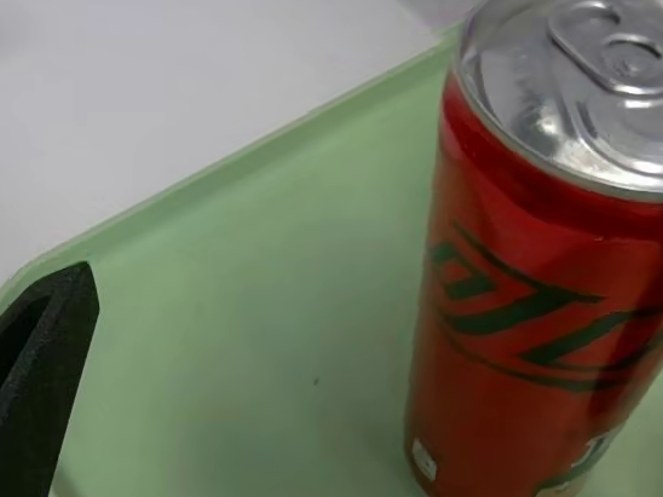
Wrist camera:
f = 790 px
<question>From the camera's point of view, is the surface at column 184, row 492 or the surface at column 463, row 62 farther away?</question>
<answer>surface at column 184, row 492</answer>
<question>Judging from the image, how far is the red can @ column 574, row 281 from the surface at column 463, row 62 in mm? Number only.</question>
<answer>40</answer>
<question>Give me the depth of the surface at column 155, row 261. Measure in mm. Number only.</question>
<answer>281</answer>
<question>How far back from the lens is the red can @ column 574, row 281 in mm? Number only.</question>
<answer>131</answer>
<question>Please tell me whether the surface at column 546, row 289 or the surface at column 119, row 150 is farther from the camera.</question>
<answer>surface at column 119, row 150</answer>
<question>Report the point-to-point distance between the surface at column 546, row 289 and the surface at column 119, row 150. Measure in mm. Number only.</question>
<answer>219</answer>
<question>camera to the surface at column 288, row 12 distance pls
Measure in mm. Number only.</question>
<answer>357</answer>
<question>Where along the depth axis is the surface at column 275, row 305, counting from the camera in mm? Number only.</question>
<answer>272</answer>
